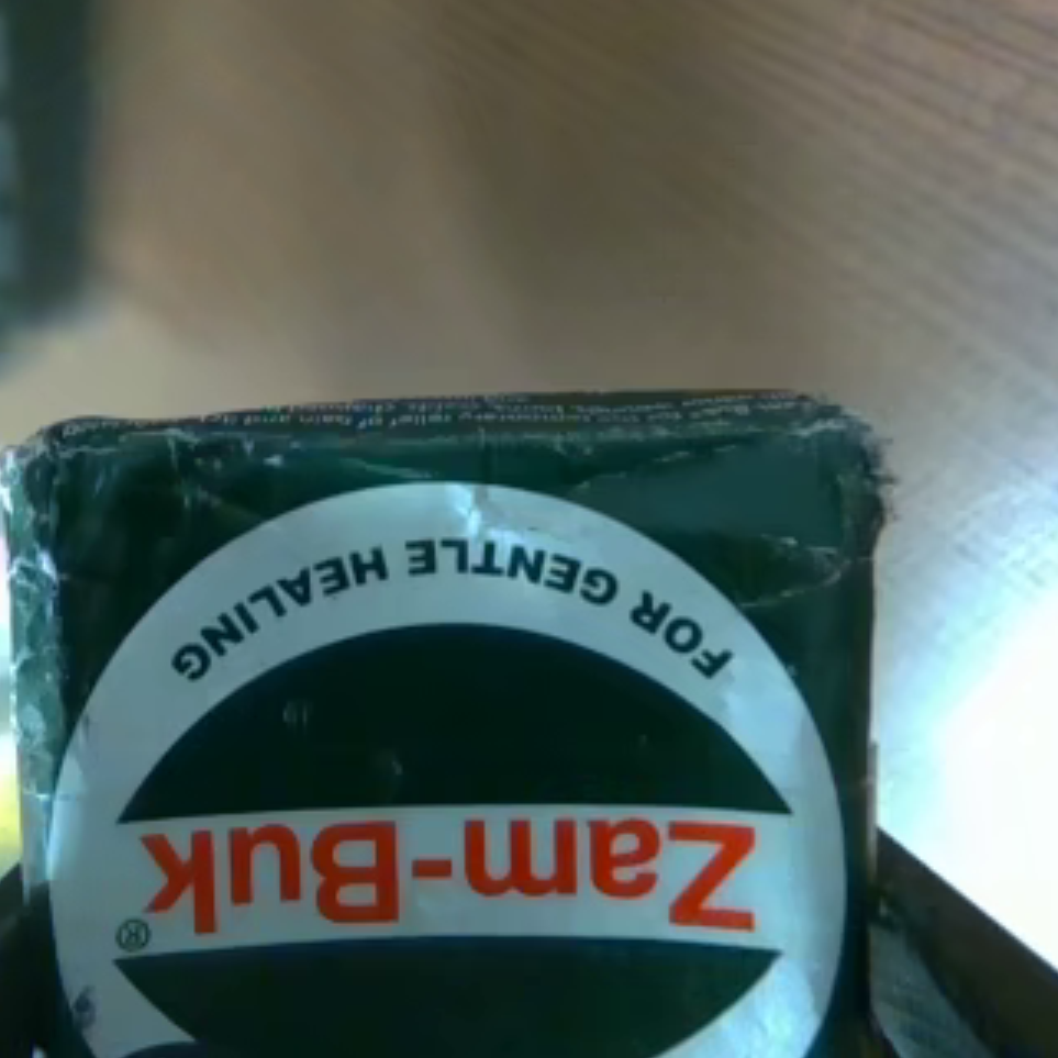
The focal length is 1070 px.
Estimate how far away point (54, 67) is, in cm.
35.1
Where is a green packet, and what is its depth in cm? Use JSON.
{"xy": [443, 641], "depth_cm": 7.0}
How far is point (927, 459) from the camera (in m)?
0.17
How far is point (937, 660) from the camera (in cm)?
17.7
